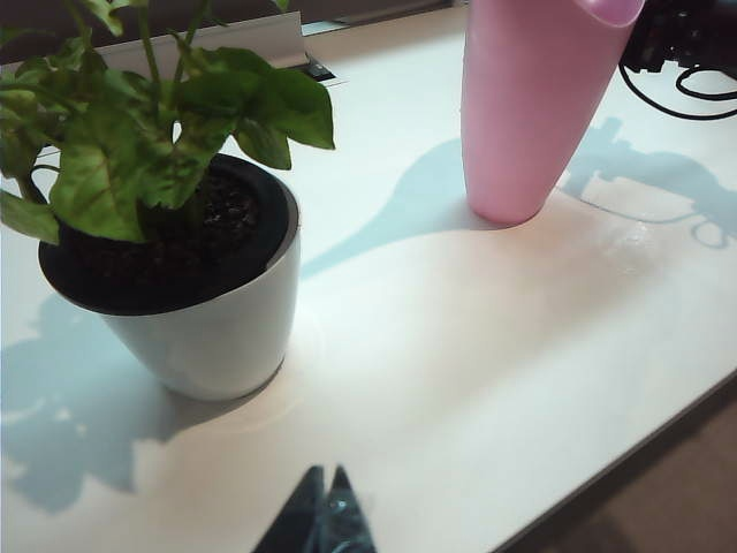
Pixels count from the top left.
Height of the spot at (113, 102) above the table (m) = 0.218
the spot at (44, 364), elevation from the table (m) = 0.000
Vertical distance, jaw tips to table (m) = 0.229
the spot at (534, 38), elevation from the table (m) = 0.189
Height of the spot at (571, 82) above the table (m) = 0.160
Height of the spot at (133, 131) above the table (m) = 0.216
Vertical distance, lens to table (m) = 0.324
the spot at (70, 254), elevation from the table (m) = 0.129
